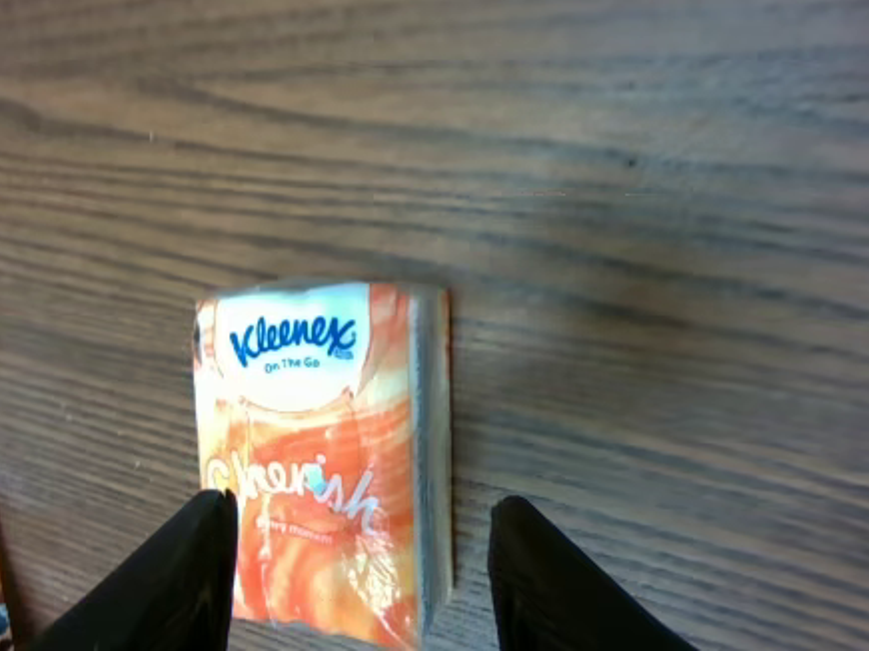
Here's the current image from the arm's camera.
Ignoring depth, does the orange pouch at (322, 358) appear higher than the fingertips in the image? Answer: Yes.
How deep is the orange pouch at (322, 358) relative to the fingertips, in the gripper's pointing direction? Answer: ~0.042 meters.
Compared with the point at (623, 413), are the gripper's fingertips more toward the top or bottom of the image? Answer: Bottom.
